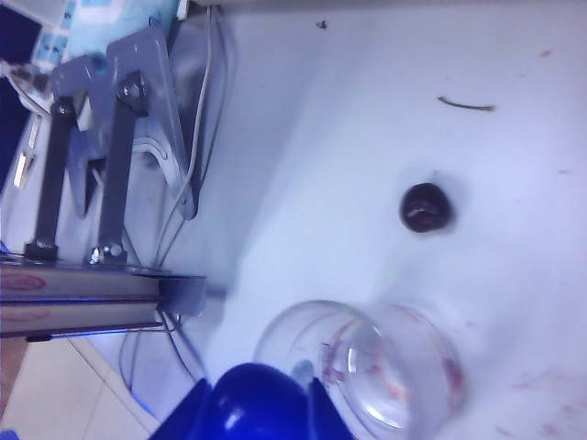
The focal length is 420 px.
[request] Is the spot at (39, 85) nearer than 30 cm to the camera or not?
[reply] no
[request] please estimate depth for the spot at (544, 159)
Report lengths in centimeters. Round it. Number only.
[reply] 22
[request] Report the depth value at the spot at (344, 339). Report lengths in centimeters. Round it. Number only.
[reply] 26
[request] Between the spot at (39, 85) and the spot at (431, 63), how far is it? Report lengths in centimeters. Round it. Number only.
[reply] 42
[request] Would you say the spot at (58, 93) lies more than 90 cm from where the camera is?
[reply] no
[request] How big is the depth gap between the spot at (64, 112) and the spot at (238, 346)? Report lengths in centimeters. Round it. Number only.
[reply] 10
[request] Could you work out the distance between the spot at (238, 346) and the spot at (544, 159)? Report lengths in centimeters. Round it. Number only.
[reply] 24
